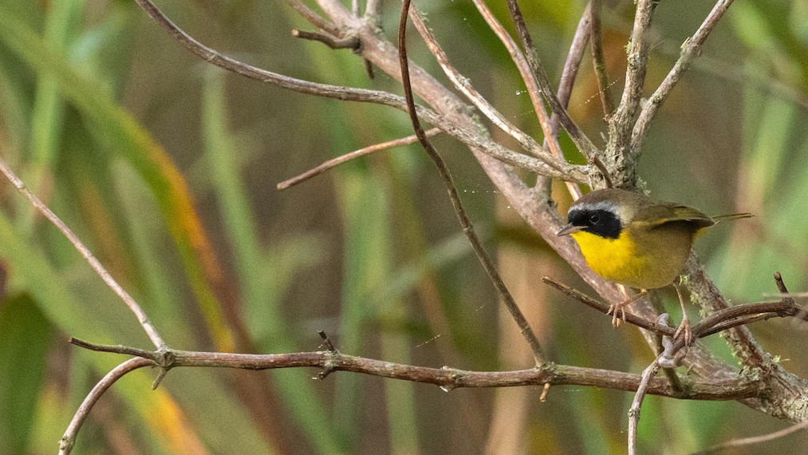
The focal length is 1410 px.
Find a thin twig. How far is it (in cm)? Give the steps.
Pixel: (429, 373)
Edges: (70, 339), (759, 392)
Size in the image = √((759 - 70)² + (392 - 339)²) = 691 px
Real size ≈ 34.2 cm
Depth = focal length · real size / size in the image = 1410 · 34.2 / 691 = 69.8 cm
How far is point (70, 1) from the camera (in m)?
1.125
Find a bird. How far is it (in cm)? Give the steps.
Pixel: (636, 241)
Edges: (568, 216), (686, 260)
Size in the image = √((686 - 568)² + (260 - 216)²) = 126 px
Real size ≈ 7.6 cm
Depth = focal length · real size / size in the image = 1410 · 7.6 / 126 = 85.0 cm
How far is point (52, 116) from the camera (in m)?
1.116
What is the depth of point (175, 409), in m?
1.179
